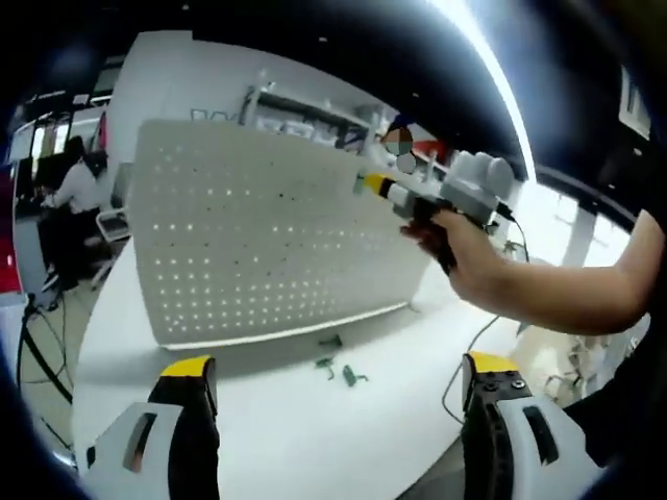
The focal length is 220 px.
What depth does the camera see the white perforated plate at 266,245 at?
329 millimeters
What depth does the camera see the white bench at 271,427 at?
237 millimeters
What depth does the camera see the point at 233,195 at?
268 millimeters
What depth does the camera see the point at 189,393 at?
60 millimeters
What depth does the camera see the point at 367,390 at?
347 millimeters
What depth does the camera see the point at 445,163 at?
3952 millimeters
